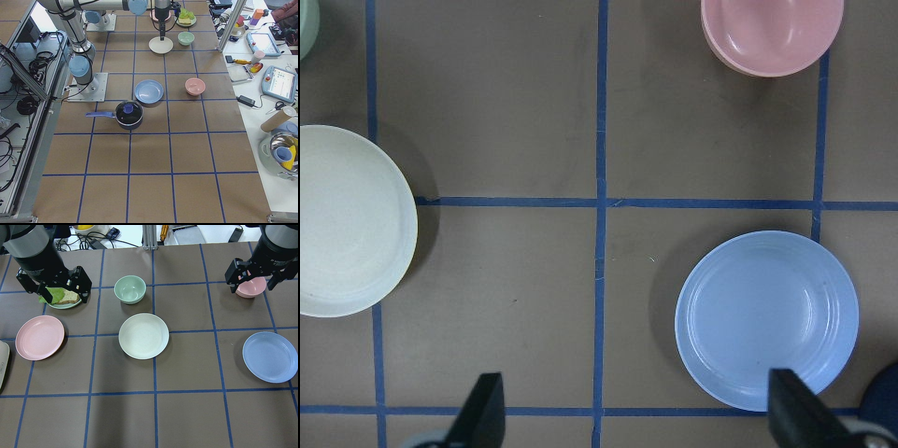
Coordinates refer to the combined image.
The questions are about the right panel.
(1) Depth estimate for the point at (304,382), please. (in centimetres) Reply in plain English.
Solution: The point at (304,382) lies at roughly 48.6 centimetres from the camera.
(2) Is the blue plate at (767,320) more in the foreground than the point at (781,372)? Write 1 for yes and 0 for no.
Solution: 0
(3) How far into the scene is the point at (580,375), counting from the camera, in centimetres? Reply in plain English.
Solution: The range from the camera to the point at (580,375) is 49.1 centimetres.
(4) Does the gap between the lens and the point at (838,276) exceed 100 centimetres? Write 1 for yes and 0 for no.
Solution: 0
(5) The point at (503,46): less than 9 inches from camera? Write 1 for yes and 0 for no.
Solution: 0
